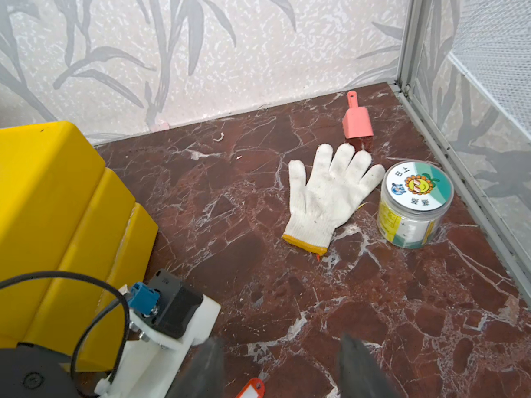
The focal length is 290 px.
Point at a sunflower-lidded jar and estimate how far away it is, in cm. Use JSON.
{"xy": [414, 204], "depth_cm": 36.1}
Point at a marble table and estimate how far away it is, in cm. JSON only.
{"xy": [437, 327], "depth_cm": 35.6}
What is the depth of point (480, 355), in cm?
33.2
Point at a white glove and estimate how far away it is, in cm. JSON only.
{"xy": [327, 197], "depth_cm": 48.5}
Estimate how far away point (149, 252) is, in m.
0.47
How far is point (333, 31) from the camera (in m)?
0.61
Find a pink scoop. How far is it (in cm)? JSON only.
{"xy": [357, 125], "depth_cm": 55.2}
